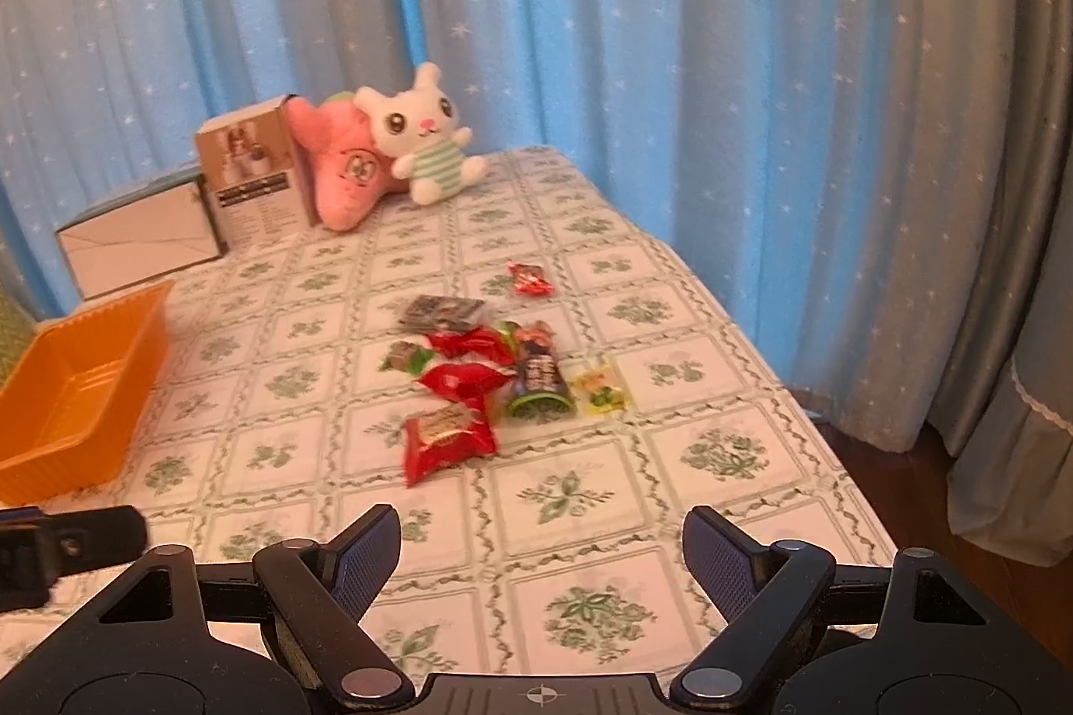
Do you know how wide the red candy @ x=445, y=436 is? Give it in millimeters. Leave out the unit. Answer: 36
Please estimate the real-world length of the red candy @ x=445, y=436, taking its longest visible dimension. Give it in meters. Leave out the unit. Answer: 0.058
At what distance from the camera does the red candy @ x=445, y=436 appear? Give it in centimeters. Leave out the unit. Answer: 35.5
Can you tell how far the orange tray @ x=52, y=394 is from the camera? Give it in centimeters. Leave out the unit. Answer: 48.9
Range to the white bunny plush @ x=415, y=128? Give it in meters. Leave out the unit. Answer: 0.686
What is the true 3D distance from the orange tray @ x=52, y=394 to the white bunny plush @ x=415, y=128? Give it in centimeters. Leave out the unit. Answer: 55.8
